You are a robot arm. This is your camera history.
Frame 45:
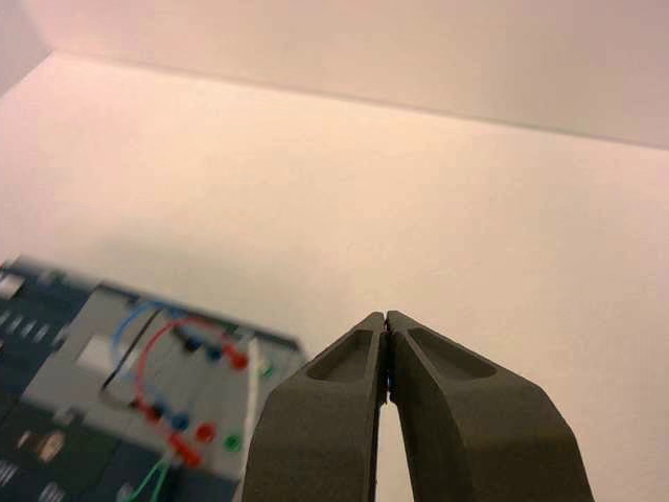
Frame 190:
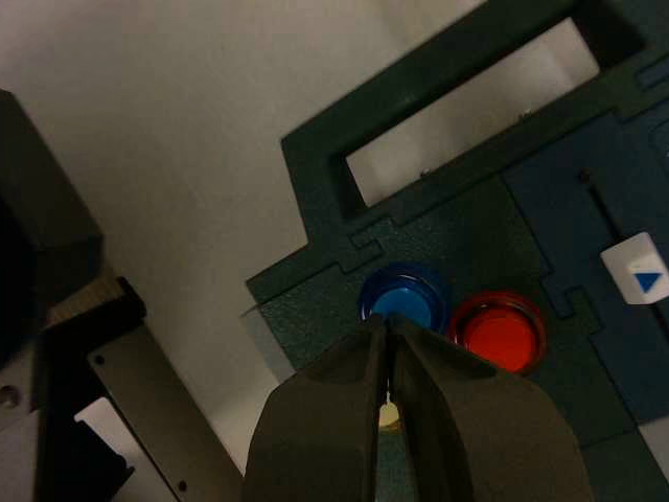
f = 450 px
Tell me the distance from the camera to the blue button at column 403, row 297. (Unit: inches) 5.9
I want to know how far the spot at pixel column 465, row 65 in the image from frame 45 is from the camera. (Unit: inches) 21.4
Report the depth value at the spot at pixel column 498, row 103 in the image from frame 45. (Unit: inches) 22.3
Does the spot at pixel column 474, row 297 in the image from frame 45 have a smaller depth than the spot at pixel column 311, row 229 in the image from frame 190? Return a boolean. false
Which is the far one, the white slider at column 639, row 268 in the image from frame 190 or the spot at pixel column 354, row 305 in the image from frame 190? spot at pixel column 354, row 305 in the image from frame 190
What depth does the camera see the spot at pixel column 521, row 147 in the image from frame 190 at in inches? 5.4
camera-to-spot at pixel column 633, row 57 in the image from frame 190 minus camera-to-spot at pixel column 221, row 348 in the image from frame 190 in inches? -6.2
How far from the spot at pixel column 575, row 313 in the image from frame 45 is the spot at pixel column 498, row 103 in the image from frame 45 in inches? 11.5
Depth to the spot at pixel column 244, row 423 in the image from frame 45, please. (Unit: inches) 13.1
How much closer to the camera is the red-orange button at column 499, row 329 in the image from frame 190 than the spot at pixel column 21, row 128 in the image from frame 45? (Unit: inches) 22.4
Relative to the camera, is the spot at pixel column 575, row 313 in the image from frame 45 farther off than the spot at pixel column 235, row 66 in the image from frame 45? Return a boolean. false
